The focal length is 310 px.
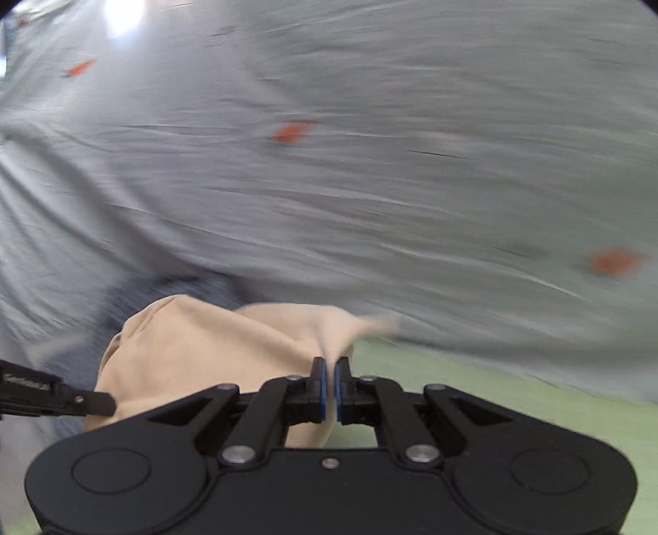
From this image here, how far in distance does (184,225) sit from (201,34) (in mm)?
363

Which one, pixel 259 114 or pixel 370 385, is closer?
pixel 370 385

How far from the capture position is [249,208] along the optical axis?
493 mm

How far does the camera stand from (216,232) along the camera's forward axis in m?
0.52

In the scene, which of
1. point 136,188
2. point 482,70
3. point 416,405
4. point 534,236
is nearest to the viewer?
point 416,405

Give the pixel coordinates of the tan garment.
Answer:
[209, 343]

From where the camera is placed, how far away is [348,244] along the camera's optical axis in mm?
448

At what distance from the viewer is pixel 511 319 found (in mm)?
349

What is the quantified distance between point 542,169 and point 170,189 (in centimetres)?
55.9

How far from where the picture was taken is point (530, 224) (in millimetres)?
302

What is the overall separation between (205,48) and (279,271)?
1.413ft

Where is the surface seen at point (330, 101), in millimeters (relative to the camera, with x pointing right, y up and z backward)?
(1, 228, -386)

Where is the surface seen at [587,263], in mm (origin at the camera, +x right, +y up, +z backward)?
(296, 11, -270)

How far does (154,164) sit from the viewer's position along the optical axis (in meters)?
0.48

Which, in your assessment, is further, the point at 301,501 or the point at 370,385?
the point at 370,385

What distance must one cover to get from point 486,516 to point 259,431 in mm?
50

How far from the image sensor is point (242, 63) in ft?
1.39

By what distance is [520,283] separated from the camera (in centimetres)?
33.2
